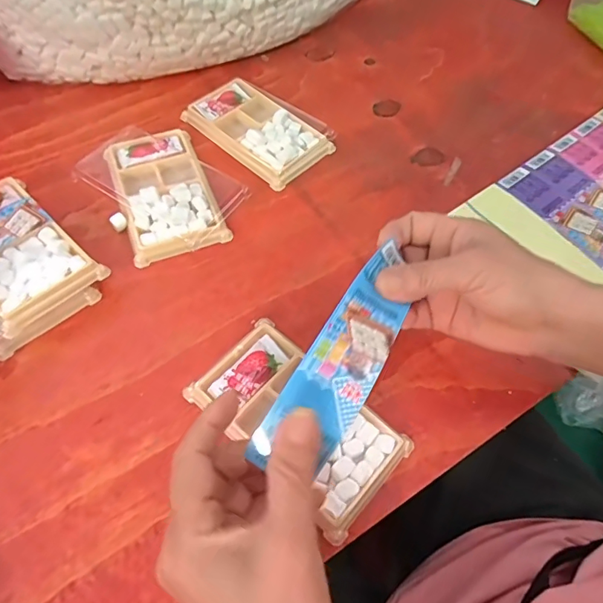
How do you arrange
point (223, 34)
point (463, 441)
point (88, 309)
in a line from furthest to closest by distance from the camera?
point (223, 34) → point (88, 309) → point (463, 441)

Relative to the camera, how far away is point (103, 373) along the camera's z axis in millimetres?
323

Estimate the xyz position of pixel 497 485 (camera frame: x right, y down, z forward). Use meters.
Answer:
(0.155, 0.145, 0.360)

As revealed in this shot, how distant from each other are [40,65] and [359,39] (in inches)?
13.38

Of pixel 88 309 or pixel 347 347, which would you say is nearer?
pixel 347 347

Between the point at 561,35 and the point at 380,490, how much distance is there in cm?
57.4

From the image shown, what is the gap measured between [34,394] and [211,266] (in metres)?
0.155

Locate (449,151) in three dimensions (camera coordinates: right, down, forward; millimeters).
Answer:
(144, -146, 444)

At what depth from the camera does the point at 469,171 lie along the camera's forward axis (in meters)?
0.437

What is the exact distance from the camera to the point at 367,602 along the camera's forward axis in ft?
1.255

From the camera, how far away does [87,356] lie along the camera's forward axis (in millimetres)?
330

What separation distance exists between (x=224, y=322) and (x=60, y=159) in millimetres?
228

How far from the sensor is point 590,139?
1.471 feet

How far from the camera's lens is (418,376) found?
331mm

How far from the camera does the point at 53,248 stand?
336mm

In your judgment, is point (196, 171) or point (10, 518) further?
point (196, 171)

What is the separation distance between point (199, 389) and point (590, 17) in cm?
60.7

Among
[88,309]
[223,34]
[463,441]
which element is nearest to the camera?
[463,441]

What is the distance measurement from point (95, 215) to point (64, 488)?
0.219 m

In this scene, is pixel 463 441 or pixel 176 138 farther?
pixel 176 138

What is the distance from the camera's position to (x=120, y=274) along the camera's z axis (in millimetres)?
363

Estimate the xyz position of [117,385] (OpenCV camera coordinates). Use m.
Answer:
(-0.128, 0.058, 0.318)

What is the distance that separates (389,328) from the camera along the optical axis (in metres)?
0.260
